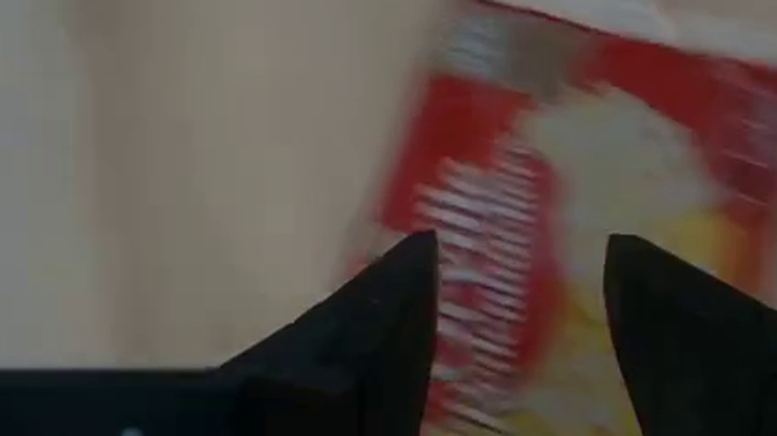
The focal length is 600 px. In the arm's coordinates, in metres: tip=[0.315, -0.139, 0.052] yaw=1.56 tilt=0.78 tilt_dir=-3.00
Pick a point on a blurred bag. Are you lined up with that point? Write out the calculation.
Blurred bag: pixel (620, 191)
Spot straight below the gripper: (545, 311)
Gap right in the image ≈ 0.022 m
Gap up in the image ≈ 0.032 m
Image right, in the arm's axes = (cos(yaw), sin(yaw)) = (cos(1.56), sin(1.56)) = (0.011, 1.000)
Image up, in the arm's axes = (-sin(yaw), cos(yaw)) = (-1.000, 0.011)
Move = gap right × image right + gap up × image up = 0.022 × (0.011, 1.000) + 0.032 × (-1.000, 0.011) = (-0.032, 0.022) m
Goal = tip + move = (0.315, -0.139) + (-0.032, 0.022) = (0.283, -0.117) m
Length of the move = √((-0.032)² + 0.022²) = 0.039 m
Lined up (within 0.02 m)? 0.039 ≥ 0.02, so no
